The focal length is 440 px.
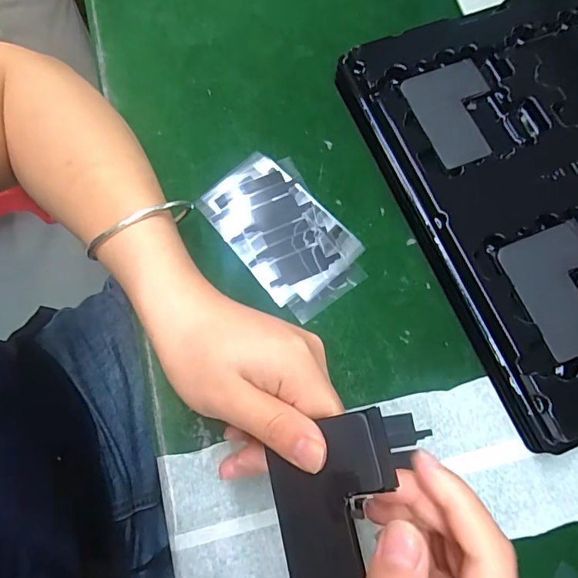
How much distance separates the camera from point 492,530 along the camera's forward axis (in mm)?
156

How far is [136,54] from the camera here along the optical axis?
1.141 ft

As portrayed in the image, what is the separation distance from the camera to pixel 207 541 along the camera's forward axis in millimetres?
248

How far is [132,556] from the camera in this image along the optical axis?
430 millimetres

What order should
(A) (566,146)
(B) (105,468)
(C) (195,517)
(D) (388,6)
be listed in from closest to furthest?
(C) (195,517) → (A) (566,146) → (D) (388,6) → (B) (105,468)

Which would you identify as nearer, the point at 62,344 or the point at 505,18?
the point at 505,18

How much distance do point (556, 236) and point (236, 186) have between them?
0.214 m

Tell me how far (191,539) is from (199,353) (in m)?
0.124

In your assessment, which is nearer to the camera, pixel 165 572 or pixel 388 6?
pixel 388 6

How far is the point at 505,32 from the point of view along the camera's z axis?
32.0 centimetres

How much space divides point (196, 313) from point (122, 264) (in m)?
0.055

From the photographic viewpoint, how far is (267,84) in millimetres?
344

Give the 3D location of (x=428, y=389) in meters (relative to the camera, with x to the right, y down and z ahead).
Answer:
(0.087, 0.063, 0.276)

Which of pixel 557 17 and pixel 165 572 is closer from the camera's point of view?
pixel 557 17

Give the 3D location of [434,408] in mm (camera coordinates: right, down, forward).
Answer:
(90, 74, 275)

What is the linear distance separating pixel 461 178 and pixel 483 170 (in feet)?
0.054

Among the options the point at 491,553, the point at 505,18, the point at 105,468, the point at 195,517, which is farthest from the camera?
the point at 105,468

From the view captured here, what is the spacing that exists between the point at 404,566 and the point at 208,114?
0.311 meters

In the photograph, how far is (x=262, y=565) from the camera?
0.246m

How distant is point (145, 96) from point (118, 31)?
7.2cm

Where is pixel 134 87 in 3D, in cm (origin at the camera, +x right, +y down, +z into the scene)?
(-11.7, -15.3, 33.6)

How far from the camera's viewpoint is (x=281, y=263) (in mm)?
298

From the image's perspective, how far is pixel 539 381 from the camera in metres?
0.250
